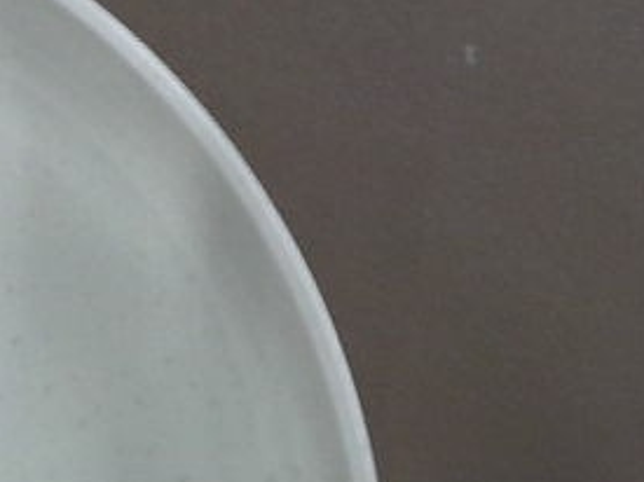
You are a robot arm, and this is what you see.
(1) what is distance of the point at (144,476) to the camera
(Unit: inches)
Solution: 6.6
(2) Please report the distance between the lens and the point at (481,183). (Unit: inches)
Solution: 6.3
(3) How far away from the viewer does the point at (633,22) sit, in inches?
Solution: 6.0
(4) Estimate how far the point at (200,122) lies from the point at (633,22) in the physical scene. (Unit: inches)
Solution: 2.6
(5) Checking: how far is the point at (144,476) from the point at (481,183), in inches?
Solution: 2.6
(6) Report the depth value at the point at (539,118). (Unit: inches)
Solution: 6.2
